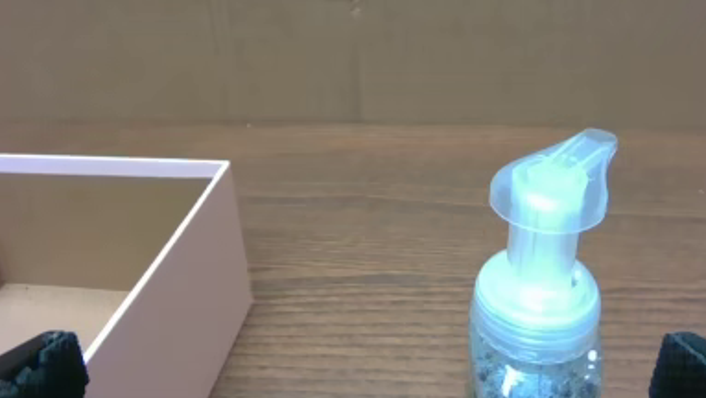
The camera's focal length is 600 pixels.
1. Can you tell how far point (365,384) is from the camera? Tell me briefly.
Around 337 mm.
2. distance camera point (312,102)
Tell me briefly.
Maybe 635 mm.
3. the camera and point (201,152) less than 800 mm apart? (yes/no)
yes
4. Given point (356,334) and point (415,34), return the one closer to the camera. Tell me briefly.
Point (356,334) is nearer the lens.
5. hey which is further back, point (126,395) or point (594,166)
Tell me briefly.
Point (126,395), I'd say.
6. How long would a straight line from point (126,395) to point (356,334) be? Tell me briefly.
It's about 154 mm.
